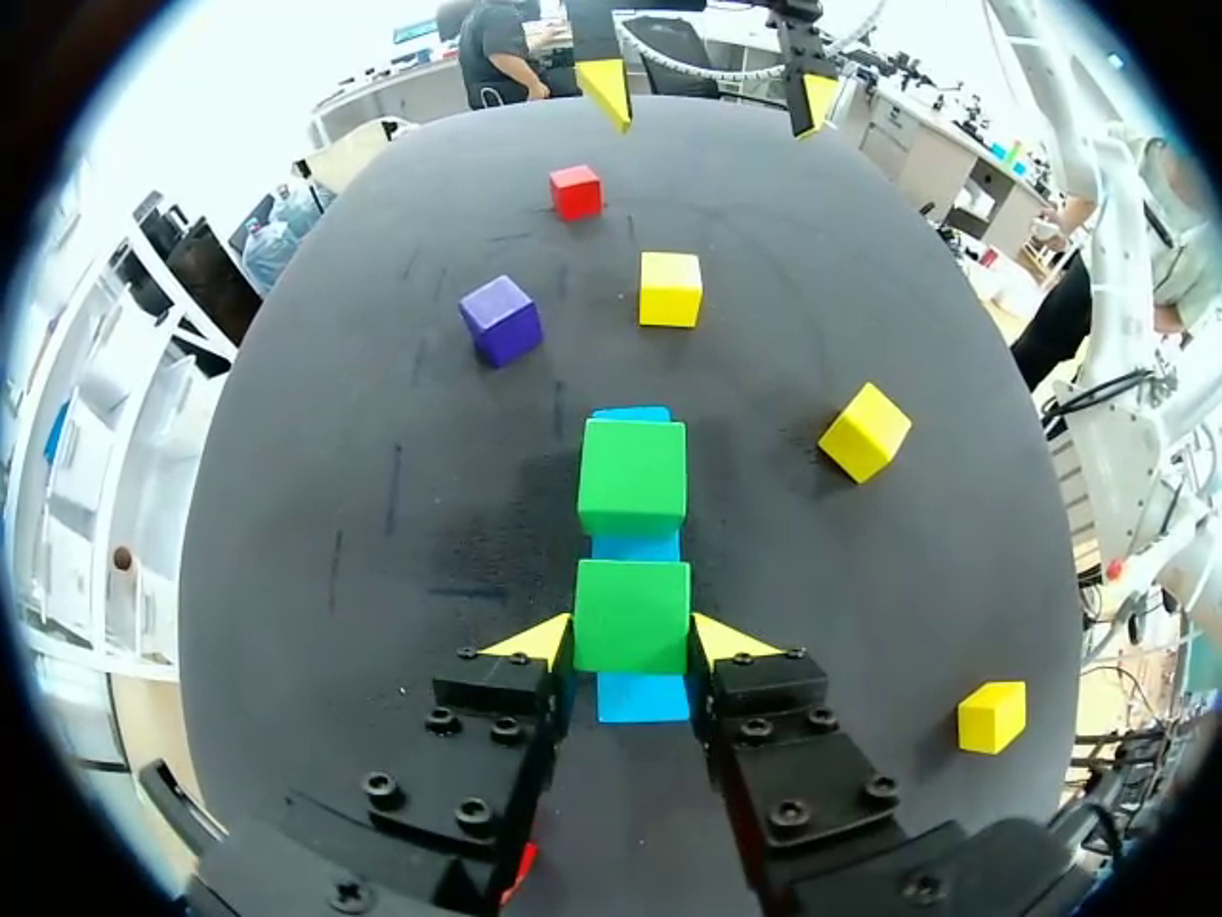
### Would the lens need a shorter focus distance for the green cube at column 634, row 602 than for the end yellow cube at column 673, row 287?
yes

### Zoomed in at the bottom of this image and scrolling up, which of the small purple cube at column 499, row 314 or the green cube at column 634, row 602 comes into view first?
the green cube

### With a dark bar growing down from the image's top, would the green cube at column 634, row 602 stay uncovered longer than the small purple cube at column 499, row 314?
yes

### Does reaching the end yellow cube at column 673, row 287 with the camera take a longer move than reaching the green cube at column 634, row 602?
yes

